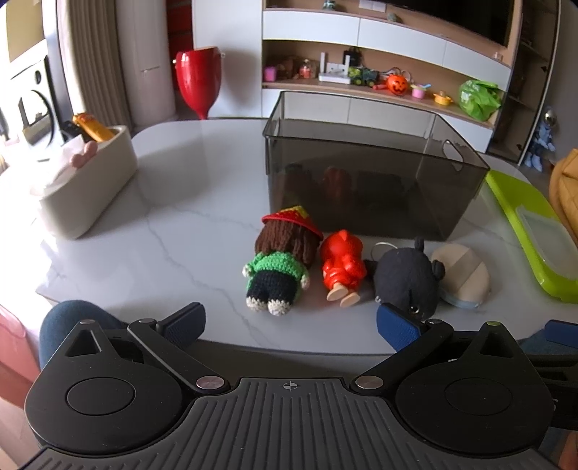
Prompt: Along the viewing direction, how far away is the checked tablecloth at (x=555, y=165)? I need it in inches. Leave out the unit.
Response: Not visible.

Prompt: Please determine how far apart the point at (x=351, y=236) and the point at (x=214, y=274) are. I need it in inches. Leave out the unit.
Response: 7

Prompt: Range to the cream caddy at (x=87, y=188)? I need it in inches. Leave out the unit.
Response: 14

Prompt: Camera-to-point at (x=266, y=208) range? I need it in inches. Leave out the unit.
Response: 16

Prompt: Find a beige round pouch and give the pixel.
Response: (x=464, y=275)

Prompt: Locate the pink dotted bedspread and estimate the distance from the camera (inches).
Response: Not found.

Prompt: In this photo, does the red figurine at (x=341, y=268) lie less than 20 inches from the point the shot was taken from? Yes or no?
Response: Yes.

